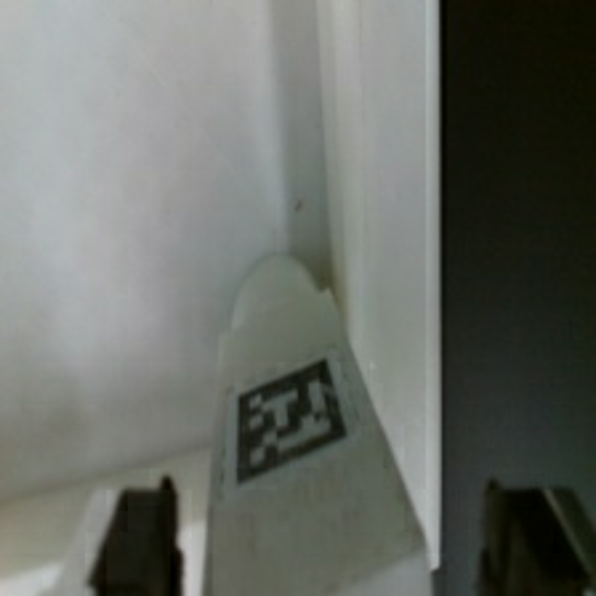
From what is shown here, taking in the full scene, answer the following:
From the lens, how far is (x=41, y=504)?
14.0cm

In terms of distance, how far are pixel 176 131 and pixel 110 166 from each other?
21 mm

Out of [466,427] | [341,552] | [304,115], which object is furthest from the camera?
[466,427]

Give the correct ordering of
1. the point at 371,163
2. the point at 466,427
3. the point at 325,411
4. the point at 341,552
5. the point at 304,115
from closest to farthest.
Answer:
the point at 341,552 < the point at 325,411 < the point at 371,163 < the point at 304,115 < the point at 466,427

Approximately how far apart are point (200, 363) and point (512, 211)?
0.11 m

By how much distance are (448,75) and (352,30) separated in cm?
4.9

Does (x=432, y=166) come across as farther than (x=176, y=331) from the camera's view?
No

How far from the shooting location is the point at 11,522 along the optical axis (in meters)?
0.14

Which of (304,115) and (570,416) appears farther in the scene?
(570,416)

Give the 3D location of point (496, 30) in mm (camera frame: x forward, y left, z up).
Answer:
(136, -62, 48)

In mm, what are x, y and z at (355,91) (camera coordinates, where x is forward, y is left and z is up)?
(106, -13, 29)

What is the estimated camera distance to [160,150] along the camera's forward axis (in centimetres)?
12.8

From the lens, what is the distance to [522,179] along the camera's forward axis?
0.15 m

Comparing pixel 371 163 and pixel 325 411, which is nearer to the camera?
pixel 325 411

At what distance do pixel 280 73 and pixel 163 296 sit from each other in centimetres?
5.5

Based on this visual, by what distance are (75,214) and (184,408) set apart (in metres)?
0.05

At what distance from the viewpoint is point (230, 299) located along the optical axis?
13.9 cm

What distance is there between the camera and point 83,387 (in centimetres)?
13.8

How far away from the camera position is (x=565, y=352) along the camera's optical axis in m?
0.16

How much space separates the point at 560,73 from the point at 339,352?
0.331ft

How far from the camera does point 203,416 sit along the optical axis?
14.5cm

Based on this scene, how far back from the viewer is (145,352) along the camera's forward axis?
139mm

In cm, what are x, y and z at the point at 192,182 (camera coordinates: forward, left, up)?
(13.1, 3.4, 1.9)
